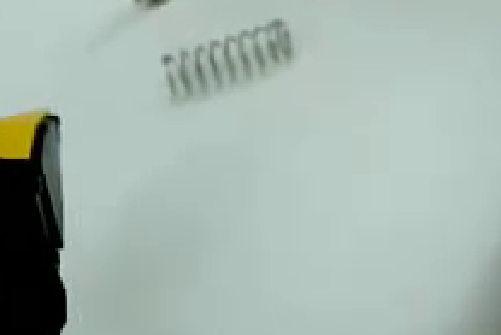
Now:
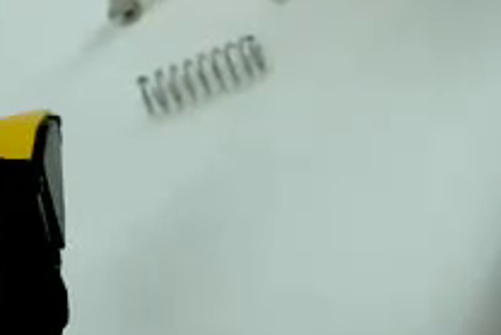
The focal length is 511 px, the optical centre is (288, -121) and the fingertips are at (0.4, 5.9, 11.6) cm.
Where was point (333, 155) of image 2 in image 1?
[356, 144]
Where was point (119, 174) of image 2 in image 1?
[137, 153]
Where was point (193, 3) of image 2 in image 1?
out of view
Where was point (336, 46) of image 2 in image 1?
[361, 38]
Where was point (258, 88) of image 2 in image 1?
[281, 76]
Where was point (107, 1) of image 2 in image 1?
out of view
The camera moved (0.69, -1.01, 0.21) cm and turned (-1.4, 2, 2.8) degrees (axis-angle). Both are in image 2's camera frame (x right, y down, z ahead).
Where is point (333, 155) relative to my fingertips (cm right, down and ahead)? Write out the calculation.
In image 1: (356, 144)
Lens distortion: too large to triangulate
Depth: about 16.1 cm
Right of the camera: about 1.6 cm
Down from the camera: about 9.7 cm
Offset = (right, down, depth) - fingertips = (1.6, 9.7, 16.1) - (0.4, 5.9, 11.6) = (1.2, 3.8, 4.5) cm
Is that point where the fingertips would close? no
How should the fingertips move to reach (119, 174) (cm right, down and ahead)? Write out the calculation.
In image 1: (137, 153)
Lens distortion: too large to triangulate
Depth: about 15.3 cm
Right of the camera: about -6.0 cm
Down from the camera: about 10.5 cm
Offset = (right, down, depth) - fingertips = (-6.0, 10.5, 15.3) - (0.4, 5.9, 11.6) = (-6.4, 4.6, 3.7) cm
Is that point where the fingertips would close? no
